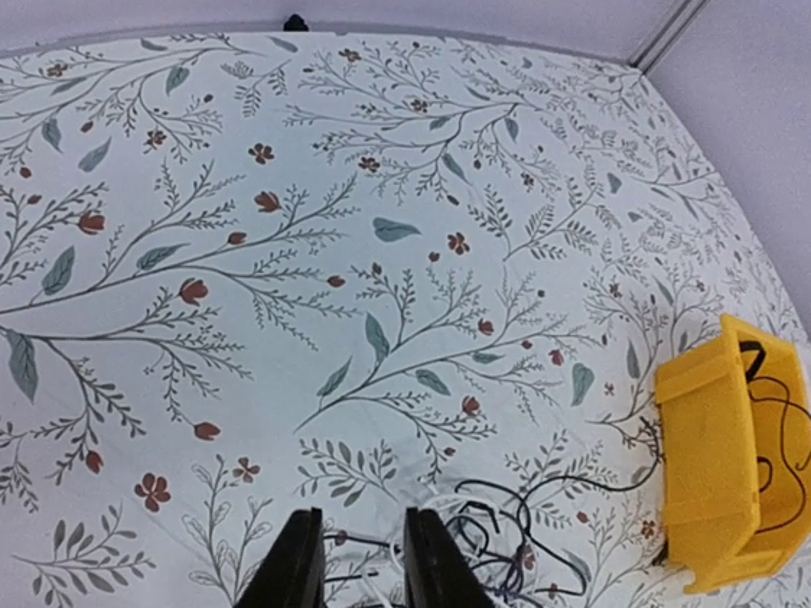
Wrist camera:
The forward distance from the fingertips along the tool axis to the outer yellow bin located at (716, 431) is 122 mm.
Compared with the jaws, the outer yellow bin is off to the right.
